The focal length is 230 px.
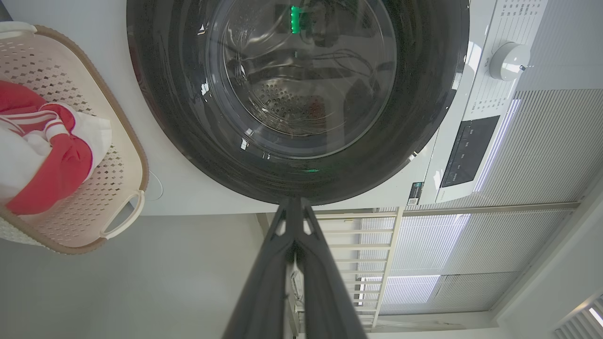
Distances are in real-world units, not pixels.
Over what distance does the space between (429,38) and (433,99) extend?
85 mm

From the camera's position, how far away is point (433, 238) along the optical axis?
80.71 inches

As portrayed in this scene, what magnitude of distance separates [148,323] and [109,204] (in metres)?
0.410

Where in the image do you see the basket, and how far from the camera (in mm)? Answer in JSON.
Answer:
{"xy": [127, 141], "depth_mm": 438}

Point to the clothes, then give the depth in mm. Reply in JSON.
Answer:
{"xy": [52, 173], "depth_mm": 279}

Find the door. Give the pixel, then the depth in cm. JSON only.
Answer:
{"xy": [424, 94], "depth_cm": 35.2}

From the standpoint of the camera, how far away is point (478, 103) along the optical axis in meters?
0.401

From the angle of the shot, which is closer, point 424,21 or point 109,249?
point 424,21

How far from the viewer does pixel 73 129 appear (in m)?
0.341

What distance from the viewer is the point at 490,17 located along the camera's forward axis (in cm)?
32.4

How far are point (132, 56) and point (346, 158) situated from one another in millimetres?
379

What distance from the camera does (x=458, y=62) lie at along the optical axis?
0.315 meters

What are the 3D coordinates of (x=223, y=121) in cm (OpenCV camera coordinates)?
(-14.5, -11.1, 41.9)

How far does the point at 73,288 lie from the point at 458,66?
0.778 metres

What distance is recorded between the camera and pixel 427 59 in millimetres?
325

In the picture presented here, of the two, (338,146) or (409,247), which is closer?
(338,146)

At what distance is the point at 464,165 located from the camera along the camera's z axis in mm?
479

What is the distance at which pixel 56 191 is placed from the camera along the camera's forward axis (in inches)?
11.43

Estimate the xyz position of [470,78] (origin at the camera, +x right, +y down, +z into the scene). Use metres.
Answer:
(0.279, -0.173, 0.374)

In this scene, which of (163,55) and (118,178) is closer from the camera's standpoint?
(163,55)
